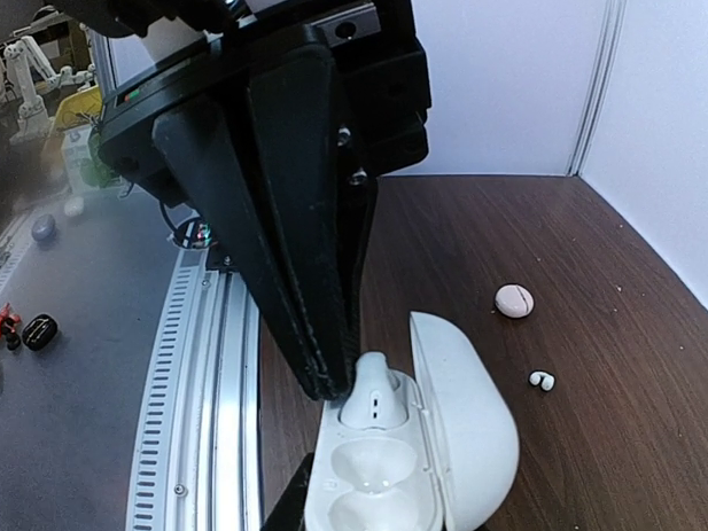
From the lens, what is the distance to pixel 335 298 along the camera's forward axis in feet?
0.267

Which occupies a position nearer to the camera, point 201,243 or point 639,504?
point 639,504

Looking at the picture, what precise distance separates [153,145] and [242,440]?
31.6 cm

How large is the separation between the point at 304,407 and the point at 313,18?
0.349 metres

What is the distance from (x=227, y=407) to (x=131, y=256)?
1.043ft

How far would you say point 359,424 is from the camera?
0.258 feet

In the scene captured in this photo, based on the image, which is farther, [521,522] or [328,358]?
[521,522]

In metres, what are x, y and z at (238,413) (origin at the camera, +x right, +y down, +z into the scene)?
(-0.116, 0.147, 0.357)

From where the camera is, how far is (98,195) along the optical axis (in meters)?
0.676

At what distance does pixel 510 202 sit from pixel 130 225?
685 millimetres

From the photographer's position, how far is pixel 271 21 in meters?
0.089

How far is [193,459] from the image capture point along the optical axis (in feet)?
1.030

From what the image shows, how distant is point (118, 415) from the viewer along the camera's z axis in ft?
1.112

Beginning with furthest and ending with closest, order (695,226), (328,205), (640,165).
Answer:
(640,165)
(695,226)
(328,205)

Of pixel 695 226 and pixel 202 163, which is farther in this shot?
pixel 695 226

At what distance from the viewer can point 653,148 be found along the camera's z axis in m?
0.585

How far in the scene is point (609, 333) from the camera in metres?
0.440

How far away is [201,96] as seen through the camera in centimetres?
8.4

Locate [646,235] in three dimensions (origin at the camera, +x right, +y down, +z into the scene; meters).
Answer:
(0.587, -0.059, 0.627)

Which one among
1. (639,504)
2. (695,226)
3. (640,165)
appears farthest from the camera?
(640,165)

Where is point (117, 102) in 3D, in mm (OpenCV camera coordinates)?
(-70, -48, 93)

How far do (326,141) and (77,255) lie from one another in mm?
641

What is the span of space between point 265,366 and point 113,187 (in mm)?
573
